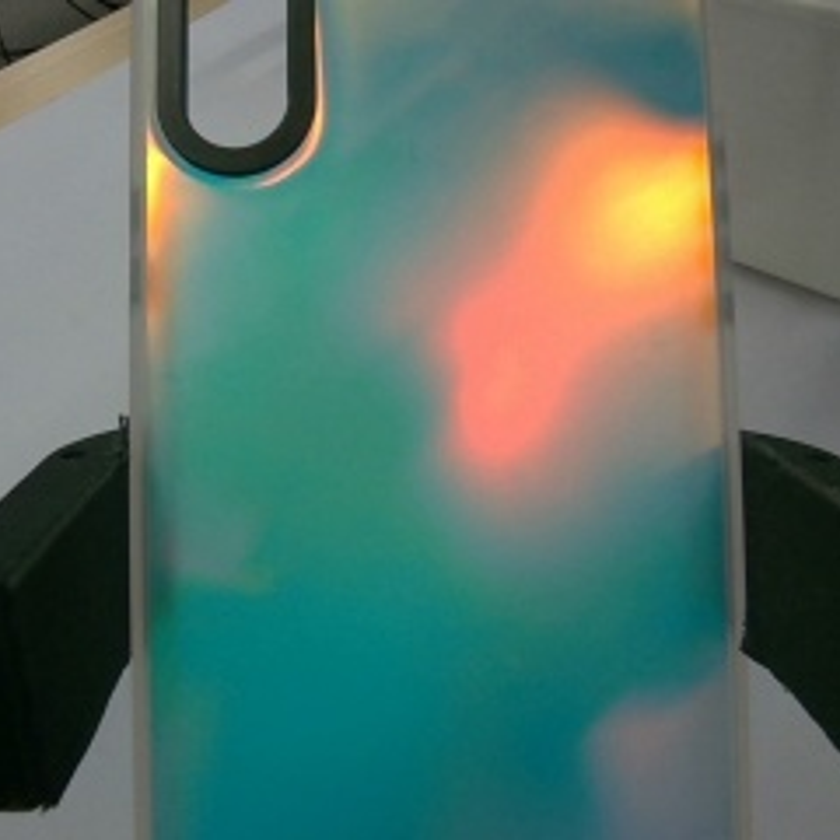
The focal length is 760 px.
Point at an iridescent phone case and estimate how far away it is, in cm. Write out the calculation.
Pixel: (435, 659)
Opposite edges: (134, 420), (726, 420)
Span in the image = 726 - 134 = 592 px
Actual span ≈ 6.4 cm
Depth = focal length * actual span / span in the image = 760 * 6.4 / 592 = 8.2 cm
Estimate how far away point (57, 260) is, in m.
0.307
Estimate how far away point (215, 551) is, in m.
0.081
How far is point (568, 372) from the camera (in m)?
0.082
